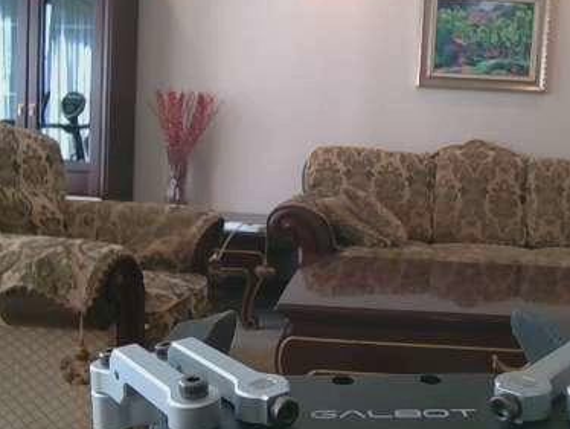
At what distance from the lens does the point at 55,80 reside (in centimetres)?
354.0

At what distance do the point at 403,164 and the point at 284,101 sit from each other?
33.92 inches

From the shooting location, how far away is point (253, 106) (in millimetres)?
3764

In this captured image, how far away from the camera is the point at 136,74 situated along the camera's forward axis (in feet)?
12.48

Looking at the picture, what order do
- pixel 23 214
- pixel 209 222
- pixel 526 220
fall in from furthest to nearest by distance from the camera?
1. pixel 526 220
2. pixel 209 222
3. pixel 23 214

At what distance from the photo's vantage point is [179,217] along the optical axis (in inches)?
95.21

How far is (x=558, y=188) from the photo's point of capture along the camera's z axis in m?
3.25

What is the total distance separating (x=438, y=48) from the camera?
11.704 ft

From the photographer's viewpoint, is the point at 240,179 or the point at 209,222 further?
the point at 240,179

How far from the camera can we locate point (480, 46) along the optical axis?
11.581ft

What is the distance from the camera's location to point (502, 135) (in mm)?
3576

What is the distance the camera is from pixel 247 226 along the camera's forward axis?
3.03 metres

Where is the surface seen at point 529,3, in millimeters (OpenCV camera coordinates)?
(1482, -1277, 3458)

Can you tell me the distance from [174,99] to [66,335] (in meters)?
2.22

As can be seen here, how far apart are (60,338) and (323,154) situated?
2137mm

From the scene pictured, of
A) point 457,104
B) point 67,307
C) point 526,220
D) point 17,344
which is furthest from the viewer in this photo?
point 457,104

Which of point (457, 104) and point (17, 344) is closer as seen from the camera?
point (17, 344)

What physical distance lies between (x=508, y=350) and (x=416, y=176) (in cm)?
186.0

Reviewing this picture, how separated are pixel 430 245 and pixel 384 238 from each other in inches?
15.95

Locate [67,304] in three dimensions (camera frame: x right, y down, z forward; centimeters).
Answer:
(-50.0, 20.7, 145.5)

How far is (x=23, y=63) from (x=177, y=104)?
874 millimetres

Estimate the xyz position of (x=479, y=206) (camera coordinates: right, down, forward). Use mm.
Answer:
(1103, -42, 3325)

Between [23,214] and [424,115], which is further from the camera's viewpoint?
[424,115]
